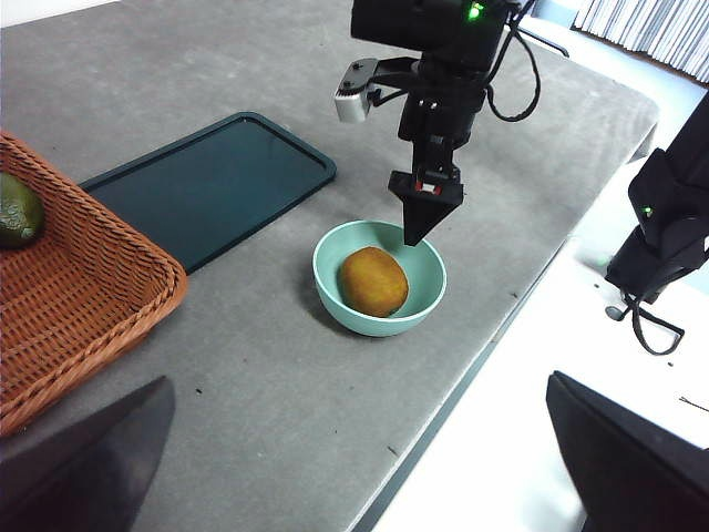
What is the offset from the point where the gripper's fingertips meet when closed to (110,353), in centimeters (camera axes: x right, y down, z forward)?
(-17.2, 2.9, 21.8)

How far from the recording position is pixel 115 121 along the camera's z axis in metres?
0.61

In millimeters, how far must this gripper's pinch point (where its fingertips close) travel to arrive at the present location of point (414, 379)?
322

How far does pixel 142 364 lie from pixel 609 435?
1.257 feet

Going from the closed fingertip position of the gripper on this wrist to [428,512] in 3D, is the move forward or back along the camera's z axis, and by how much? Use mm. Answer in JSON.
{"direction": "forward", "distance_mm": 244}

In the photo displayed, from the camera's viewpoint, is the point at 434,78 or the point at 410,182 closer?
the point at 434,78

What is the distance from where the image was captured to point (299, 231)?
1.750ft

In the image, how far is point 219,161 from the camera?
58.3 cm

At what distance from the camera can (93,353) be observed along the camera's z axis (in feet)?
1.11

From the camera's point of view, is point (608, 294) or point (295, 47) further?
point (295, 47)

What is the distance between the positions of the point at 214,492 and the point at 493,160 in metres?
0.53

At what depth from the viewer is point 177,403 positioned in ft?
1.27

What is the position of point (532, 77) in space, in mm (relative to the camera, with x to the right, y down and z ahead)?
(291, -327, 870)

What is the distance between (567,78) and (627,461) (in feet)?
3.07

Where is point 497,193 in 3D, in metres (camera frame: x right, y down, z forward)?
(0.169, -0.092, 0.633)

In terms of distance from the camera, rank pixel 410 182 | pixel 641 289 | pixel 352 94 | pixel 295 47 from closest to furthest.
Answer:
pixel 352 94 < pixel 410 182 < pixel 641 289 < pixel 295 47

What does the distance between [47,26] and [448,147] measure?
667 mm

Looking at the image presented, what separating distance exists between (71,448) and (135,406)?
0.02m

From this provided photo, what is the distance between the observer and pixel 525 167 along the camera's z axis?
2.236 ft

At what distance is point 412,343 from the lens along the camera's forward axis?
1.510 feet

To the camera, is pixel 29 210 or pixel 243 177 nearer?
pixel 29 210

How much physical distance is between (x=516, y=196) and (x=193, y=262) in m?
0.40

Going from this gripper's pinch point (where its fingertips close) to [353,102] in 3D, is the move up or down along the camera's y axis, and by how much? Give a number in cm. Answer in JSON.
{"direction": "up", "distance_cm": 16.4}

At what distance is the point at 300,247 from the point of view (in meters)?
0.52

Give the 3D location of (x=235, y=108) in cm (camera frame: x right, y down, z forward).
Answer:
(-16.9, -21.0, 66.7)

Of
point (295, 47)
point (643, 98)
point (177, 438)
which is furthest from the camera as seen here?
point (643, 98)

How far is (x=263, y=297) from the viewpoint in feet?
1.53
